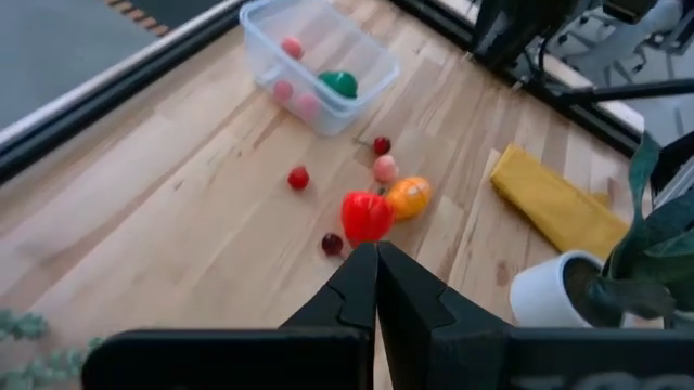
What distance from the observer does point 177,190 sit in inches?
13.76

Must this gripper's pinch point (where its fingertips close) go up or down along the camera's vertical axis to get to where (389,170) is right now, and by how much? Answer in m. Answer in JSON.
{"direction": "up", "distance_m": 0.052}

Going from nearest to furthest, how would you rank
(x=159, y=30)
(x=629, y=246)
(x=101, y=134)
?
(x=629, y=246) → (x=101, y=134) → (x=159, y=30)

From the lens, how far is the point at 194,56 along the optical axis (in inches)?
17.23

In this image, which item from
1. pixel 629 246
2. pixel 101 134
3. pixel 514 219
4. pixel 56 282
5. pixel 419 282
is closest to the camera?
pixel 419 282

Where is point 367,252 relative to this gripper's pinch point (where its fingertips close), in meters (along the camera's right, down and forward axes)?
(-0.005, -0.004, -0.014)

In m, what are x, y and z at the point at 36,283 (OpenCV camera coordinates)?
(-0.248, 0.068, 0.275)

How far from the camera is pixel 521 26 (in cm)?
59.3

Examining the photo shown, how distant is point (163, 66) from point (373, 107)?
26.9 centimetres

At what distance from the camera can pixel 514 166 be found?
0.52m

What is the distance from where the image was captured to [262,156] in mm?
401

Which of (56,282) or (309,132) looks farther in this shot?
(309,132)

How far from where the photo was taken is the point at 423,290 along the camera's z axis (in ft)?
0.24

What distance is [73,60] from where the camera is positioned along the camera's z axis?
134.8 cm

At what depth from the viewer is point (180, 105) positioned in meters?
0.40

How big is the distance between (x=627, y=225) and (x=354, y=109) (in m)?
0.46

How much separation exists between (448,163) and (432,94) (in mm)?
133

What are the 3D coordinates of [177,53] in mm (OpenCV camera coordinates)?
(-203, -171, 412)

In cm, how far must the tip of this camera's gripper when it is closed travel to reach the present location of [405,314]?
3.8

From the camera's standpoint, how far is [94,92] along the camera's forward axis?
35.1cm

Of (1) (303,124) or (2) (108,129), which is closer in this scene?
(2) (108,129)

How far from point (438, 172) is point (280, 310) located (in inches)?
10.99

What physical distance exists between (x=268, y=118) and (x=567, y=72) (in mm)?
665

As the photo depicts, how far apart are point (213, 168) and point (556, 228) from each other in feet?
1.47

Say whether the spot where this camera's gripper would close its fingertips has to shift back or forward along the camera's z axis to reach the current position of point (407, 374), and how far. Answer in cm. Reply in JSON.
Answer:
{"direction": "back", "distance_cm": 3.8}

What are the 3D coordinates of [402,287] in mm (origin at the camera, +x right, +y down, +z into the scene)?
(11, 19, 74)

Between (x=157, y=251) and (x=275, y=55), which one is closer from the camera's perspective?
(x=157, y=251)
